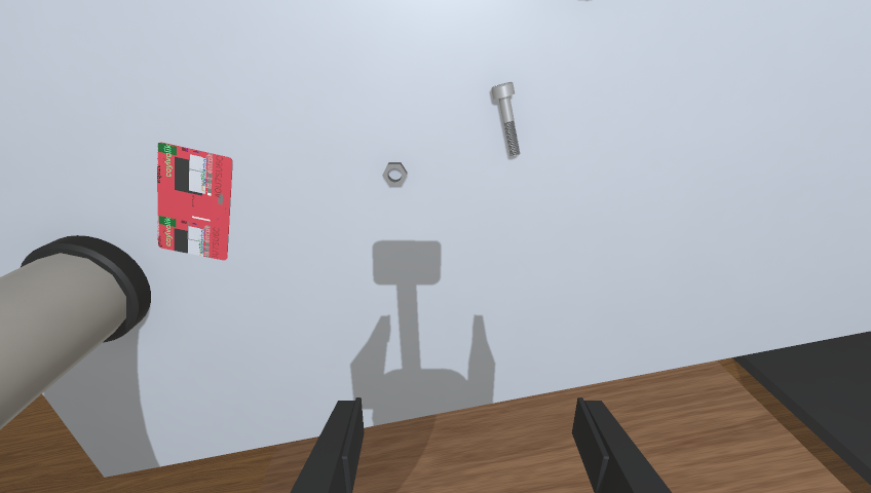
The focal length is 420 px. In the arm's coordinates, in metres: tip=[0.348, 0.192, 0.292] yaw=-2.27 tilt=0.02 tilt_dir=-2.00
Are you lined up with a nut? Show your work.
Nut: pixel (389, 179)
Going straight down, the gripper lands at: (442, 206)
Offset right in the picture ≈ -0.040 m
Offset up in the picture ≈ 0.024 m
Picture right, in the arm's axes = (cos(yaw), sin(yaw)) = (cos(-2.27), sin(-2.27)) = (-0.644, -0.765)
Picture up, in the arm's axes = (-sin(yaw), cos(yaw)) = (0.765, -0.644)
Move = offset right × picture right + offset up × picture up = -0.040 × (-0.644, -0.765) + 0.024 × (0.765, -0.644) = (0.044, 0.015) m
Goal = tip + move = (0.348, 0.192) + (0.044, 0.015) = (0.392, 0.207) m
Length of the move = √(0.044² + 0.015²) = 0.046 m
Lined up (within 0.02 m)? 0.046 ≥ 0.02, so no
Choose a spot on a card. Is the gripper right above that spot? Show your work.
Card: pixel (193, 200)
Going straight down, the gripper lands at: (442, 206)
Offset right in the picture ≈ -0.192 m
Offset up in the picture ≈ 0.007 m
Picture right, in the arm's axes = (cos(yaw), sin(yaw)) = (cos(-2.27), sin(-2.27)) = (-0.644, -0.765)
Picture up, in the arm's axes = (-sin(yaw), cos(yaw)) = (0.765, -0.644)
Move = offset right × picture right + offset up × picture up = -0.192 × (-0.644, -0.765) + 0.007 × (0.765, -0.644) = (0.129, 0.142) m
Goal = tip + move = (0.348, 0.192) + (0.129, 0.142) = (0.477, 0.334) m
Length of the move = √(0.129² + 0.142²) = 0.192 m
Lined up (within 0.02 m)? 0.192 ≥ 0.02, so no
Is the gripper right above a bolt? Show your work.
Bolt: pixel (507, 114)
Going straight down, the gripper lands at: (442, 206)
Offset right in the picture ≈ 0.045 m
Offset up in the picture ≈ 0.071 m
Picture right, in the arm's axes = (cos(yaw), sin(yaw)) = (cos(-2.27), sin(-2.27)) = (-0.644, -0.765)
Picture up, in the arm's axes = (-sin(yaw), cos(yaw)) = (0.765, -0.644)
Move = offset right × picture right + offset up × picture up = 0.045 × (-0.644, -0.765) + 0.071 × (0.765, -0.644) = (0.025, -0.080) m
Goal = tip + move = (0.348, 0.192) + (0.025, -0.080) = (0.373, 0.112) m
Length of the move = √(0.025² + (-0.080)²) = 0.084 m
Lined up (within 0.02 m)? 0.084 ≥ 0.02, so no
